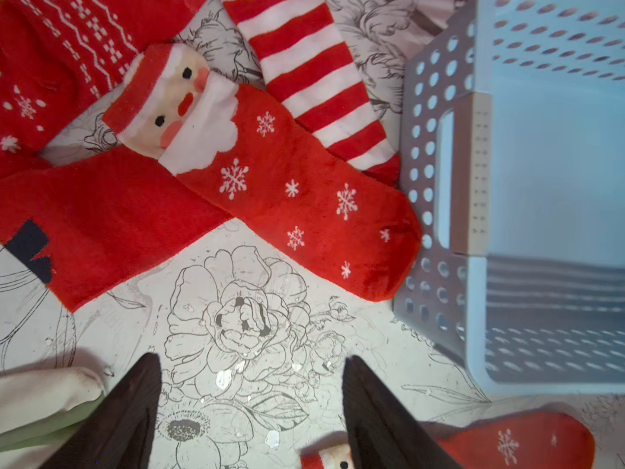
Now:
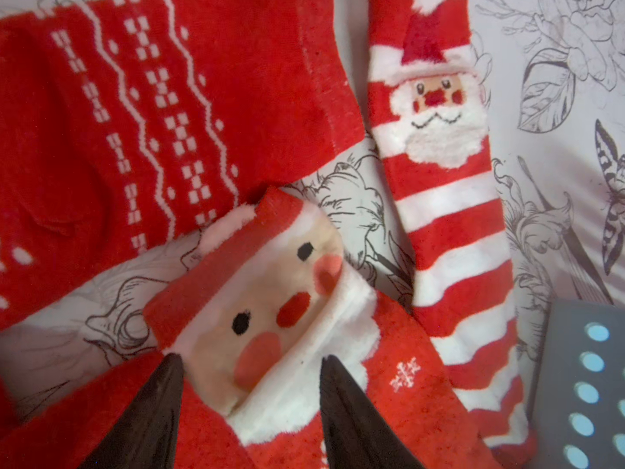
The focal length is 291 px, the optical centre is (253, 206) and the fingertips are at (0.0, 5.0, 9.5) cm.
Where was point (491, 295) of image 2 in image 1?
[328, 67]
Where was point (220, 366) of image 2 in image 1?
[152, 143]
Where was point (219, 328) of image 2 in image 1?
[147, 125]
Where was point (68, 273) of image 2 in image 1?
[64, 111]
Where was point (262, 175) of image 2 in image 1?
[146, 35]
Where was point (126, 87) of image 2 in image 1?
[63, 14]
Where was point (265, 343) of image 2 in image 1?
[174, 126]
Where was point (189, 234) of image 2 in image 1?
[122, 85]
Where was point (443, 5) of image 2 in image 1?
out of view
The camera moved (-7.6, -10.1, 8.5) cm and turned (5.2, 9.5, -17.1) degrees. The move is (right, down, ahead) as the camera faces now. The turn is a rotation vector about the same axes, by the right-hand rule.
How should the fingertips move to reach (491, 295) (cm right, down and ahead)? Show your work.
Same point in image 1: (328, 67)
Lens distortion: small
Without the rotation = (328, 67) rotated by (-5.2, -9.5, 17.1) degrees = (308, 121)
Shift in x = 308 - 491 = -183 px
Pixels from centre = 308 - 253 = 55 px
Depth = (focal length * move right - pixels from centre * move ahead) / shift = (291 * (-7.6) - 55 * 8.5) / (-183) = (-2211.6 - 467.5) / (-183) = -2679.1 / (-183) = 14.6 cm
Right of the camera ≈ 12.0 cm
Down from the camera ≈ 4.2 cm
Offset = (right, down, depth) - fingertips = (12.0, 4.2, 14.6) - (0.0, 5.0, 9.5) = (12.0, -0.8, 5.1) cm
If I closed now, would that point be between the fingertips? no
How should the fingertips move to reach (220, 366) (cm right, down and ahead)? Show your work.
Same point in image 1: (152, 143)
Lens distortion: small
Without the rotation = (152, 143) rotated by (-5.2, -9.5, 17.1) degrees = (119, 131)
Shift in y = 131 - 366 = -235 px
Pixels from centre = 131 - 206 = -75 px
Depth = (focal length * move down - pixels from centre * move ahead) / shift = (291 * (-10.1) - (-75) * 8.5) / (-235) = (-2939.1 - (-637.5)) / (-235) = -2301.6 / (-235) = 9.8 cm
Right of the camera ≈ -1.1 cm
Down from the camera ≈ 5.0 cm
Offset = (right, down, depth) - fingertips = (-1.1, 5.0, 9.8) - (0.0, 5.0, 9.5) = (-1.1, 0.0, 0.3) cm
If I closed now, would that point be between the fingertips? yes
